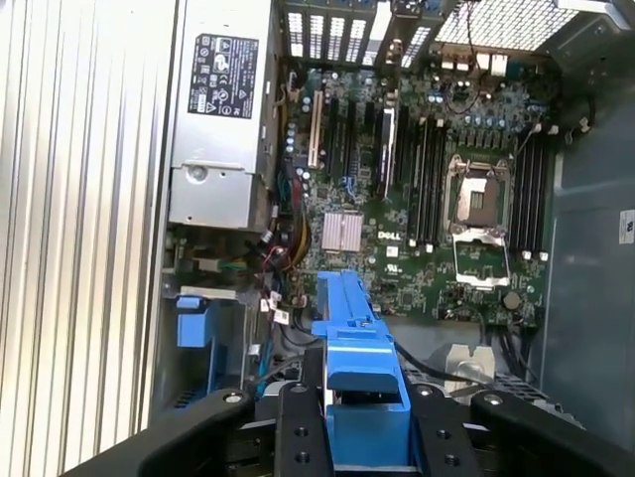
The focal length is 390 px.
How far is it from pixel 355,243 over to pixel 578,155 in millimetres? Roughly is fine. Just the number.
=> 267
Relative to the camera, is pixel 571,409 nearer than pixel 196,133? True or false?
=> False.
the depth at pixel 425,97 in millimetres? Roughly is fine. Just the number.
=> 464
